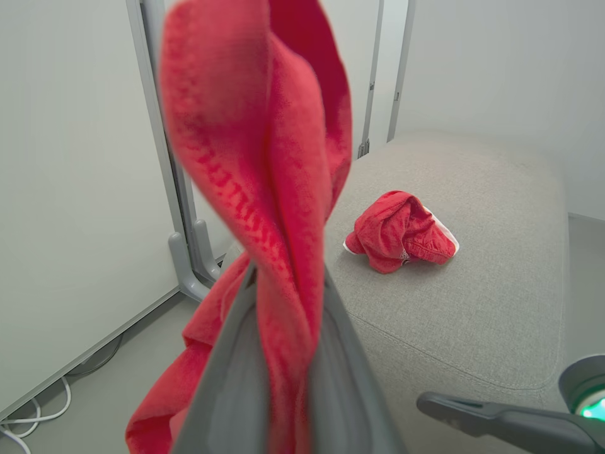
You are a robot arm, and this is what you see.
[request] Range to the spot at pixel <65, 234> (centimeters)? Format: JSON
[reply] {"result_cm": 55.0}
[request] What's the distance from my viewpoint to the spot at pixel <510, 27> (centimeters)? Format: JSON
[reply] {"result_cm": 99.1}
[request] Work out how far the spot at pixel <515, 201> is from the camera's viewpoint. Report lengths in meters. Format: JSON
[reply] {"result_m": 0.661}
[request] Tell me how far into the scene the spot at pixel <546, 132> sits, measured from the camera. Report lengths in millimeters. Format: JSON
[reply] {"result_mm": 1067}
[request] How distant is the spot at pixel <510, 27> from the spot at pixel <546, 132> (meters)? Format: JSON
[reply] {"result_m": 0.379}
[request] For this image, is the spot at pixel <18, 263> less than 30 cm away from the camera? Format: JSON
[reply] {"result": false}
